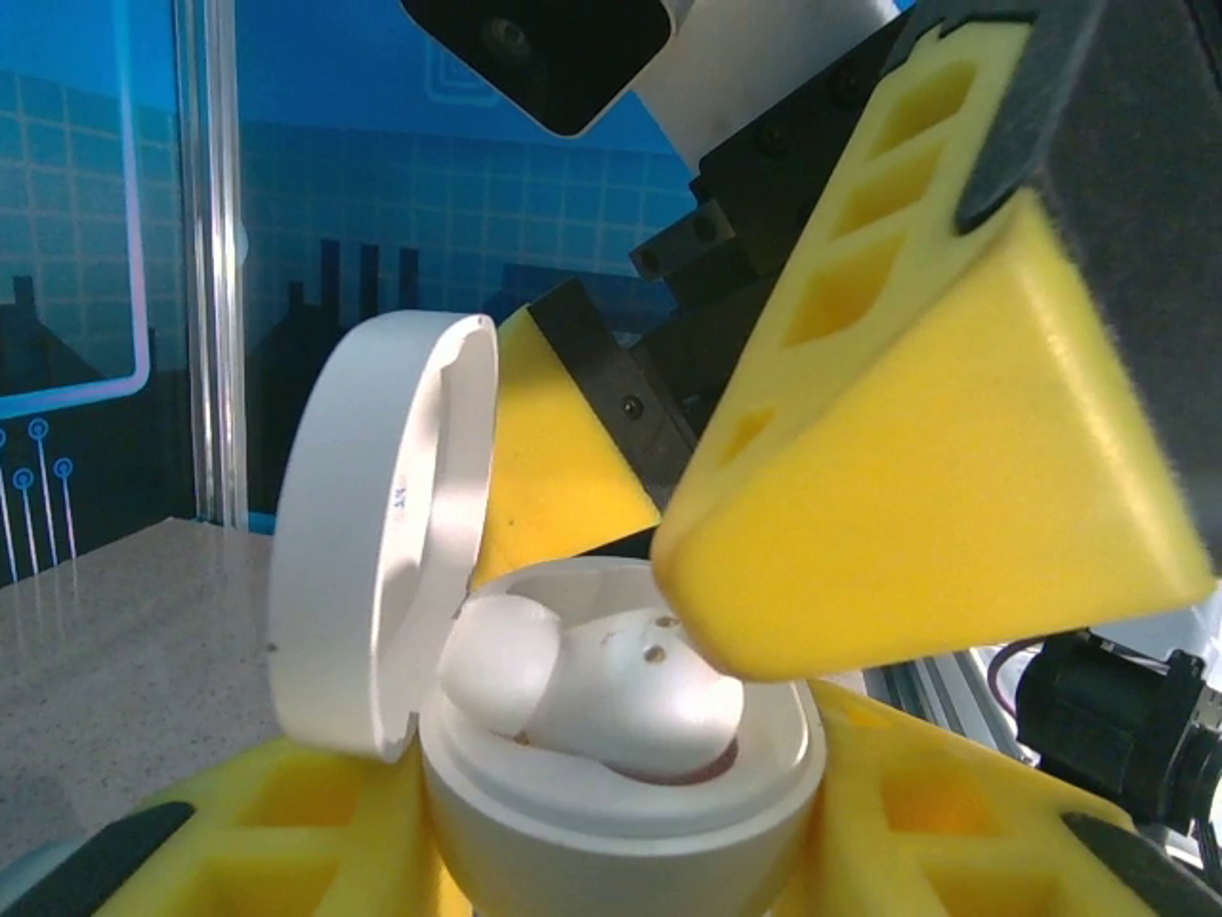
Operator: Suppose the lid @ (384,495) gets packed so it sits right over the earbud @ (613,688). In the photo, does the lid move right or left?
Robot: right
Operator: Is there more horizontal room between the lid and the right edge of the photo than between it and the left edge?
Robot: yes
